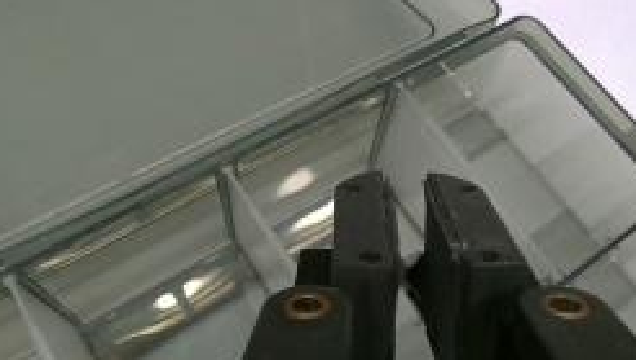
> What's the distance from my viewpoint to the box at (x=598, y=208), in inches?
6.4 in
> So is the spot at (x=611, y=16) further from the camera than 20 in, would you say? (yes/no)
no
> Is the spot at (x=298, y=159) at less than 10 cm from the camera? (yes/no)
no
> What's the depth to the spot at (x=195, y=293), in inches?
6.1 in
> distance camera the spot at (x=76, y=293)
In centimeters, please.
15.2 cm
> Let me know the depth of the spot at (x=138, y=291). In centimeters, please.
15.4 cm
